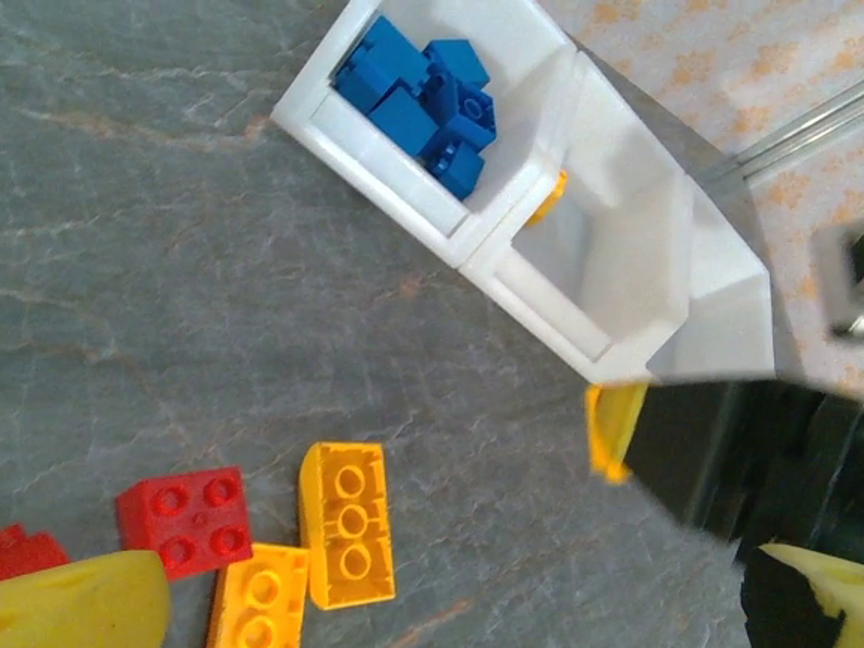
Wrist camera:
The real-world width of the red lego at pixel 189,517 is close to 1.7 inches.
In camera coordinates, the red lego at pixel 189,517 has a depth of 7.4 inches.
